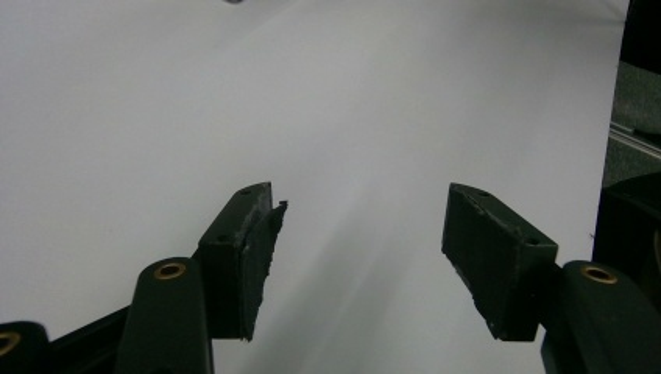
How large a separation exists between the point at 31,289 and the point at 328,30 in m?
0.270

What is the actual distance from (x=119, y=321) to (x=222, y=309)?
0.75 inches

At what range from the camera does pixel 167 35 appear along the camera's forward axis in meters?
0.274

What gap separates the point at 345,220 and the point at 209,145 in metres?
0.100

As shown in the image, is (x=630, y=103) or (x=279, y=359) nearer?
(x=279, y=359)

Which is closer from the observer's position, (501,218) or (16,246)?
(501,218)

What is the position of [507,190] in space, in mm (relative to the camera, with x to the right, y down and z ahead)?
(115, 2, 220)

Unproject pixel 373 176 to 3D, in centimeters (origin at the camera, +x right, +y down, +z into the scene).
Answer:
(2.7, -0.7, 21.6)

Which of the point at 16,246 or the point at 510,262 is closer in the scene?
the point at 510,262

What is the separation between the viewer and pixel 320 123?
0.776ft

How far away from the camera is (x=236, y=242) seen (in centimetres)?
7.1

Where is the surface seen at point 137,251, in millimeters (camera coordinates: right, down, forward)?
(-101, 34, 177)

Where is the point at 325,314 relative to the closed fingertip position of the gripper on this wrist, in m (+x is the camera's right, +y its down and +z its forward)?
(-0.012, 0.056, 0.055)

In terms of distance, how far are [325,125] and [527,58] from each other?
0.205m

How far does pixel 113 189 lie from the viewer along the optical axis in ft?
0.641

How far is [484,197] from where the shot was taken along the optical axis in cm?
9.2

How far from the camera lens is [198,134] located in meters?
0.222

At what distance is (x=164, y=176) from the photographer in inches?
7.98

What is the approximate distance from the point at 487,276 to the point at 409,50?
25.3 cm

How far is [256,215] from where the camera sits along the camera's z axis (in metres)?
0.087

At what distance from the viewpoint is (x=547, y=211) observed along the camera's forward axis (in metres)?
0.214

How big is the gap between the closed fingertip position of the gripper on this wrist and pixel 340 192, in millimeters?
94

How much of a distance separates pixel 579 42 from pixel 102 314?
43.2 cm

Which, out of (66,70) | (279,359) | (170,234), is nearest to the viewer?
(279,359)

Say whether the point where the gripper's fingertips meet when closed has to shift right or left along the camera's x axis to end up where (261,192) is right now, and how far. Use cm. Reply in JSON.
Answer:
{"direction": "left", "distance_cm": 2.9}

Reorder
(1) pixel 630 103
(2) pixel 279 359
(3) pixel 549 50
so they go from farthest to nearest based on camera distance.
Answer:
(1) pixel 630 103 > (3) pixel 549 50 > (2) pixel 279 359

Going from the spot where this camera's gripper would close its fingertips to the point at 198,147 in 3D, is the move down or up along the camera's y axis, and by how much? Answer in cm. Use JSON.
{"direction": "up", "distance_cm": 3.3}
